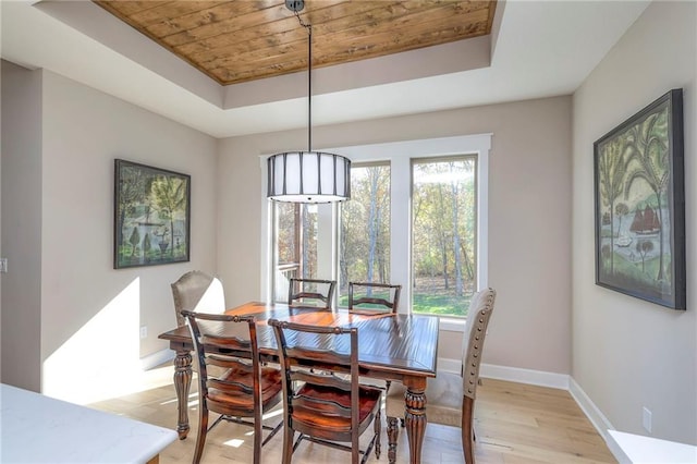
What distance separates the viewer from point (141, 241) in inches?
124

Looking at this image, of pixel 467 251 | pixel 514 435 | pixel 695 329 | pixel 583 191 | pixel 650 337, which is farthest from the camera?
pixel 467 251

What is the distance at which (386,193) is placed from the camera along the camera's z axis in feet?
11.6

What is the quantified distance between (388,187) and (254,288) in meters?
2.01

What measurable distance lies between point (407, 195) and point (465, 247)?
0.78 m

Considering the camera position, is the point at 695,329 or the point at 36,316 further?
the point at 36,316

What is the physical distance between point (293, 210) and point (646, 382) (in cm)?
333

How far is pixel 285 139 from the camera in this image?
3.86 meters

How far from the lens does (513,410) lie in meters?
2.55

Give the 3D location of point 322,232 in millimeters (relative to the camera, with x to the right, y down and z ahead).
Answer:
(-290, 6, 3725)

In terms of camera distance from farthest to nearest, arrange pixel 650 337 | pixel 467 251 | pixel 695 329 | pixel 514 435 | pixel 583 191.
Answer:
pixel 467 251 > pixel 583 191 > pixel 514 435 > pixel 650 337 > pixel 695 329

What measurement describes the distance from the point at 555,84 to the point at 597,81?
34cm

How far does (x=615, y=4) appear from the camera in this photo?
1.78m

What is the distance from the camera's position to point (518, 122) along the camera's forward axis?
9.93ft

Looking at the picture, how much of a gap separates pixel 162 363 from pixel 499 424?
10.5 feet

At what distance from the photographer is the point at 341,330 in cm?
145

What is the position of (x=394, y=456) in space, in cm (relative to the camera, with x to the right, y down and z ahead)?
(26, 129, 188)

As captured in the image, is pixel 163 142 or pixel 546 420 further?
pixel 163 142

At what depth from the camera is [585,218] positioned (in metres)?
2.60

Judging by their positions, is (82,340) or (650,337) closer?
(650,337)

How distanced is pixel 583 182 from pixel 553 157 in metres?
0.39

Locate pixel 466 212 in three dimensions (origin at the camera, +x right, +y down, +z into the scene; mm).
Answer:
(1189, -192, 3301)

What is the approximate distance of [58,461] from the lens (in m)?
0.71
